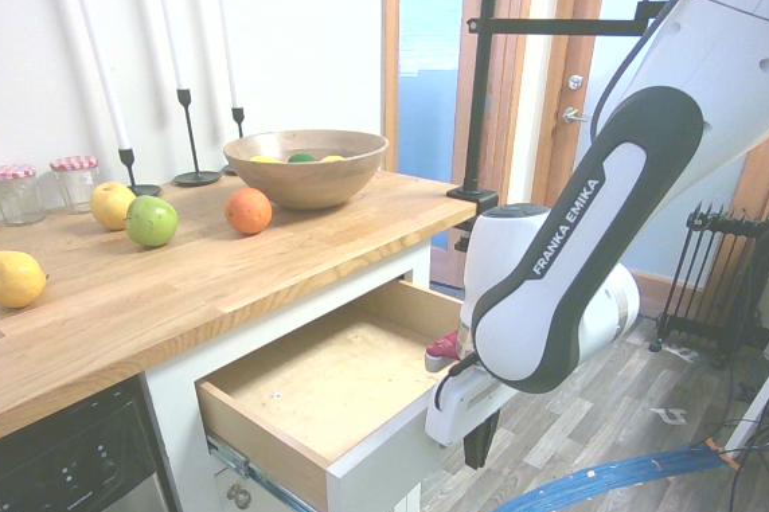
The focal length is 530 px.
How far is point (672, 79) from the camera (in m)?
0.351
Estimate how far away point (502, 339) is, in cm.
44.3
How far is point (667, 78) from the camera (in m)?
0.354
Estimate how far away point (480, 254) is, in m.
0.534
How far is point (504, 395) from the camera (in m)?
0.642
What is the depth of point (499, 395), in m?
0.630
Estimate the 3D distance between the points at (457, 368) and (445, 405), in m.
0.041
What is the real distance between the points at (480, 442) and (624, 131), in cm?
41.1
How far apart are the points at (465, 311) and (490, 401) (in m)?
0.117
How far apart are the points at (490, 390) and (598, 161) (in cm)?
30.7
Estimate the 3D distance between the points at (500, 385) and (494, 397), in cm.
1.7
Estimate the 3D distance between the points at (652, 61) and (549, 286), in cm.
17.3
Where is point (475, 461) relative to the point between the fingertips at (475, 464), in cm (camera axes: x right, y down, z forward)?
-0.4, -0.8, -1.8
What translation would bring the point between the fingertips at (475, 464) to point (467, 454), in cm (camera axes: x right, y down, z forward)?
-1.3, -1.6, -1.2
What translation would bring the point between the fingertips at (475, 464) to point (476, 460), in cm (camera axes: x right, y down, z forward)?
-0.3, -1.1, -2.1
